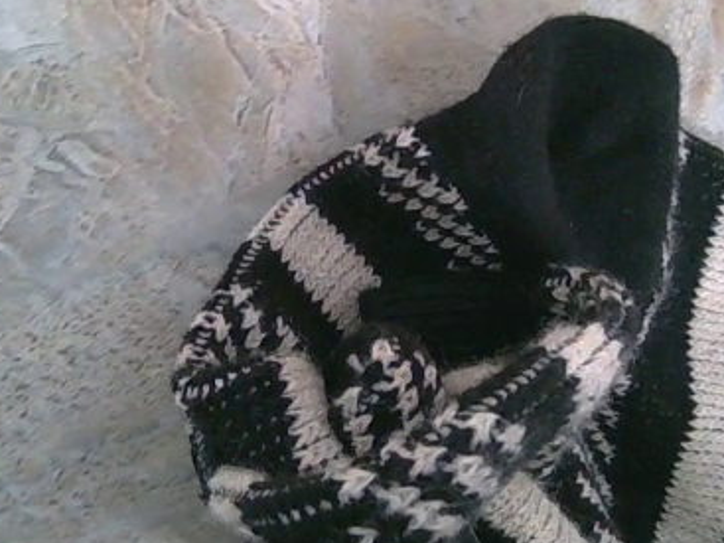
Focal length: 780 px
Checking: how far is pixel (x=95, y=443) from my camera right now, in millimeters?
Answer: 101
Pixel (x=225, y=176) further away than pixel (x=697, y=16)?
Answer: No.
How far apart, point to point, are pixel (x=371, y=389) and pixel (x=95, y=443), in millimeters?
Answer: 42
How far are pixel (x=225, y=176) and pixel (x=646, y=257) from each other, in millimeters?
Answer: 55
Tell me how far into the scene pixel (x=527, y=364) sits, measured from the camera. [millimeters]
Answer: 77
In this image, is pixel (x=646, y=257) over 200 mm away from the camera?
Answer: No.
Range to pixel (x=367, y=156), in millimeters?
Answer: 95
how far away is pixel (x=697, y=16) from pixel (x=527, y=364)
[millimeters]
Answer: 85
